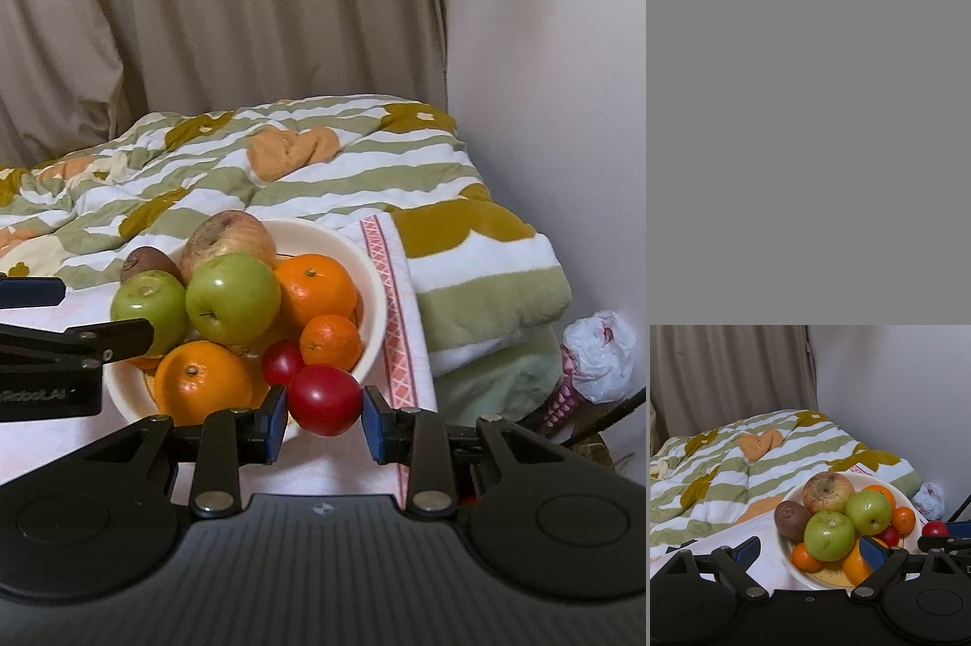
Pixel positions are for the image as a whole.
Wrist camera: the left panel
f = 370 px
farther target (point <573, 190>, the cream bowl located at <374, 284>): point <573, 190>
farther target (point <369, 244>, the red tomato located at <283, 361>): point <369, 244>
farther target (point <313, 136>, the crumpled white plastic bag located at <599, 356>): point <313, 136>
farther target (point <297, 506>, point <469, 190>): point <469, 190>
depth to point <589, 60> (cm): 37.7
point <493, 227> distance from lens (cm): 42.2
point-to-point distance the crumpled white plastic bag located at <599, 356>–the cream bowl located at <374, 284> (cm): 49.3
